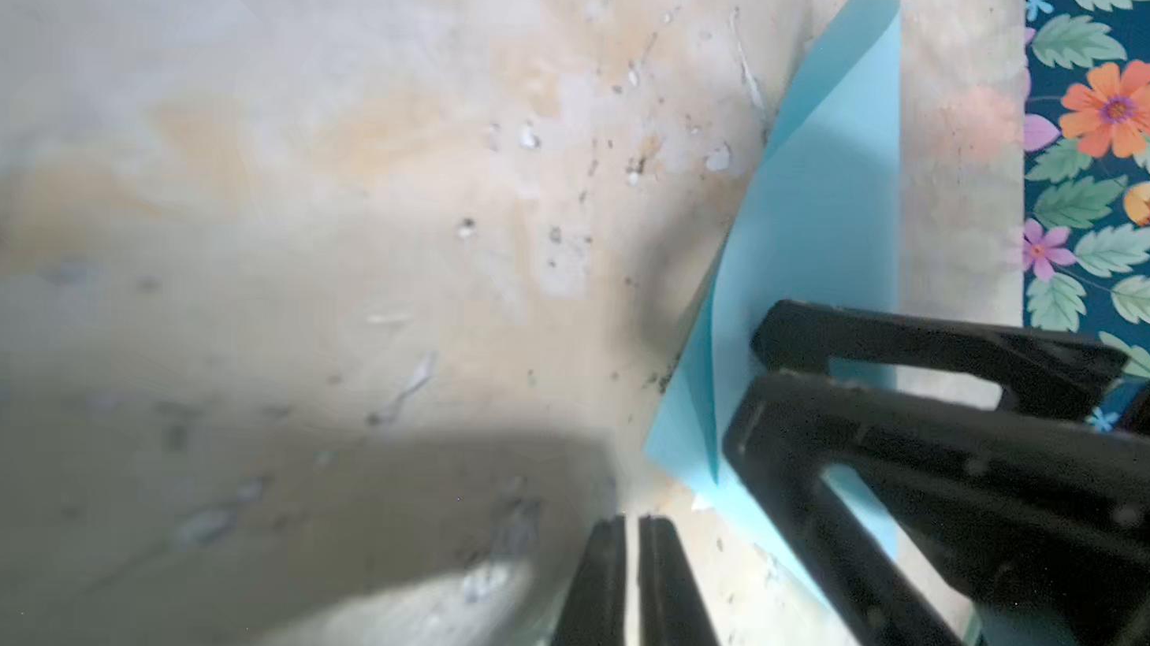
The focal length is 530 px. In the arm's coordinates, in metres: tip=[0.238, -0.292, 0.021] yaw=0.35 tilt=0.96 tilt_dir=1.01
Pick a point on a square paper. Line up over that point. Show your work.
Square paper: at (825, 180)
Going straight down, the gripper lands at: (642, 543)
Error right in the image ≈ 0.066 m
Error up in the image ≈ 0.070 m
Image right, in the arm's axes = (cos(yaw), sin(yaw)) = (cos(0.35), sin(0.35)) = (0.939, 0.343)
Image up, in the arm's axes = (-sin(yaw), cos(yaw)) = (-0.343, 0.939)
Move = error right * image right + error up * image up = 0.066 * (0.939, 0.343) + 0.070 * (-0.343, 0.939) = (0.038, 0.088) m
Goal = tip + move = (0.238, -0.292) + (0.038, 0.088) = (0.276, -0.204) m
Length of the move = sqrt(0.038^2 + 0.088^2) = 0.096 m
Lined up before moving (within 0.02 m)? 0.096 >= 0.02, so no
